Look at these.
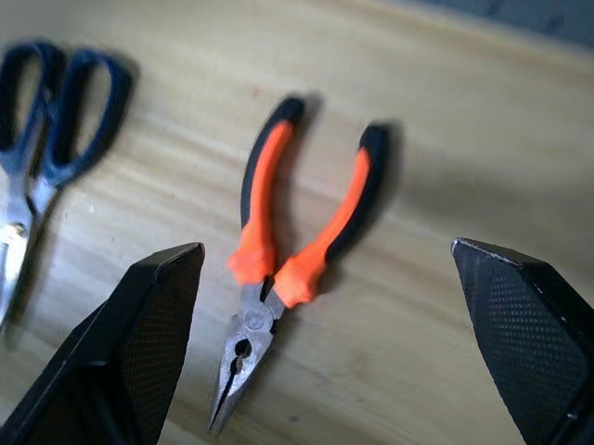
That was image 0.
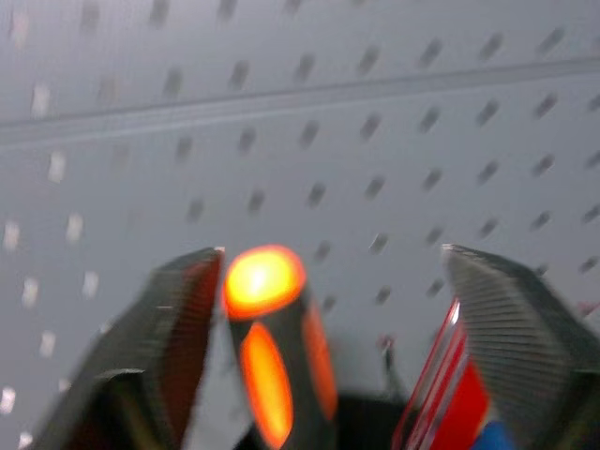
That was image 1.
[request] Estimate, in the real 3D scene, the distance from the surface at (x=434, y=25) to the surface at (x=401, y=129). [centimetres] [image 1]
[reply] 4.7
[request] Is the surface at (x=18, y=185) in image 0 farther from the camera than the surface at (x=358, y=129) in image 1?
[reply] yes
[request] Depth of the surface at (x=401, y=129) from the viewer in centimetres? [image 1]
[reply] 17.3
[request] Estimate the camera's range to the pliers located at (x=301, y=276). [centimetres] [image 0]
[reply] 16.4
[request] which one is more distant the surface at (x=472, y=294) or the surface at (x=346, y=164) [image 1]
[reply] surface at (x=346, y=164)
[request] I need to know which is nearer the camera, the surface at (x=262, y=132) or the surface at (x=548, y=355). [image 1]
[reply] surface at (x=548, y=355)
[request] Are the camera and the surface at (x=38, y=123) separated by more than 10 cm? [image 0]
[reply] yes
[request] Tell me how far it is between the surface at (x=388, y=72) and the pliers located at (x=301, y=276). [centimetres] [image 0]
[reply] 10.6
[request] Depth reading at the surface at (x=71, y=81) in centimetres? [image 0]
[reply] 20.4
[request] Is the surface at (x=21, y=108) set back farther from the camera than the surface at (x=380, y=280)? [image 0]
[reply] yes
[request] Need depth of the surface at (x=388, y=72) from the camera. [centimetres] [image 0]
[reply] 17.6
